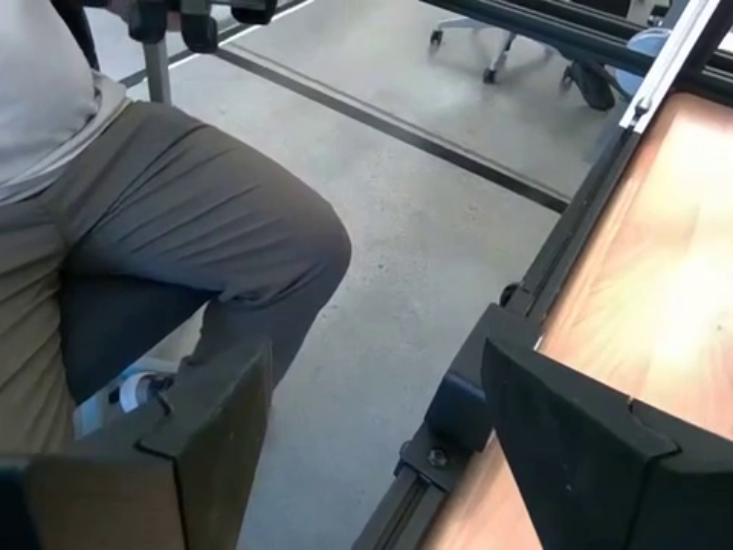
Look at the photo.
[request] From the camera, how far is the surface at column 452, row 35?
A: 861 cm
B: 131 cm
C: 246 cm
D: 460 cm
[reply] C: 246 cm
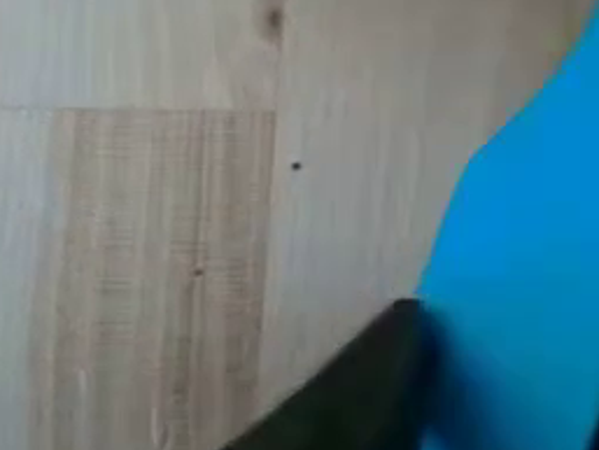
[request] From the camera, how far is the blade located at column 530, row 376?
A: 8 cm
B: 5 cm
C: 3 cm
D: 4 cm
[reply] A: 8 cm
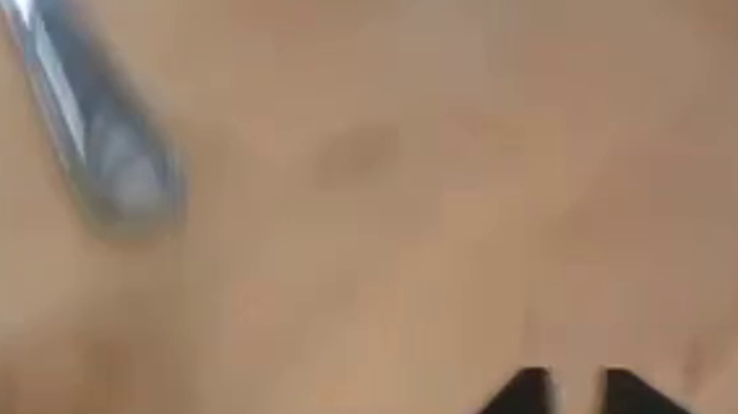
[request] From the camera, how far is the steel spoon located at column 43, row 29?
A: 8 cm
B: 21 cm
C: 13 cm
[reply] B: 21 cm
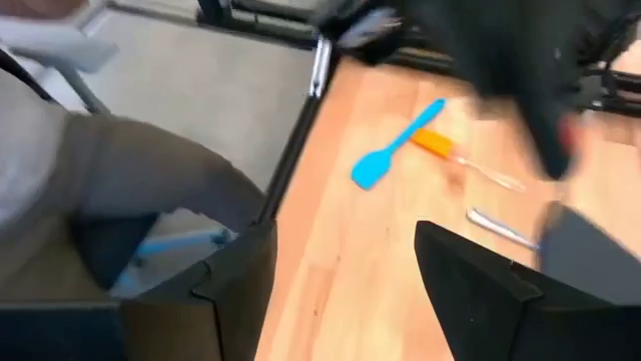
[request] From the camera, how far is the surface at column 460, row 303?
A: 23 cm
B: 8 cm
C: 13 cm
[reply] B: 8 cm
